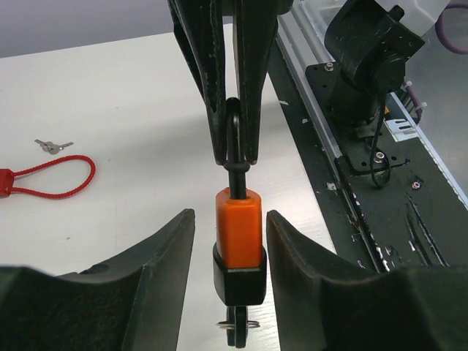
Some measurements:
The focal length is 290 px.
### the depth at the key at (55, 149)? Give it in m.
0.387 m.

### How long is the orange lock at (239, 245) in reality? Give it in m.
0.027 m.

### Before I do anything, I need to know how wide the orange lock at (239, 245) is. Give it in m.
0.017 m.

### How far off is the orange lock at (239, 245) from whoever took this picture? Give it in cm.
11.1 cm.

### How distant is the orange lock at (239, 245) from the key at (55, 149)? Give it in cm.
37.8 cm.

